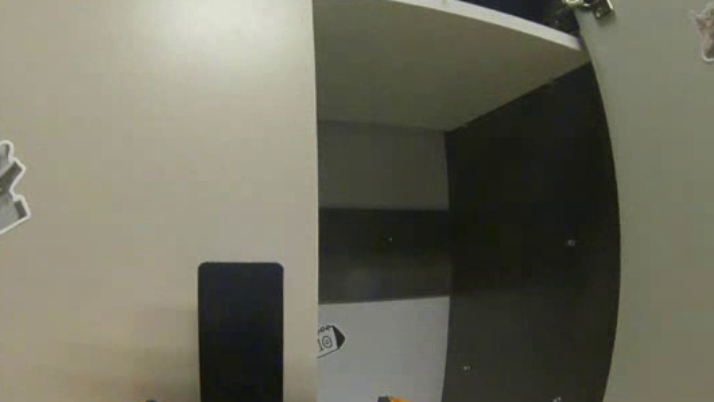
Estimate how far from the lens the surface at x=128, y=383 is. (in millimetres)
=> That's 141 mm.
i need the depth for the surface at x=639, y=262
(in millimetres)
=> Close to 250 mm.
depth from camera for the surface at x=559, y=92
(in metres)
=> Looks like 0.334 m.
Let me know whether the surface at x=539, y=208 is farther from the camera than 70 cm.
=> nope
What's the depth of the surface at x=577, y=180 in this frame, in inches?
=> The camera is 12.7 in from the surface at x=577, y=180.
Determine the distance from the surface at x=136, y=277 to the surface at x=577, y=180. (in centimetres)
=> About 32.6 cm.
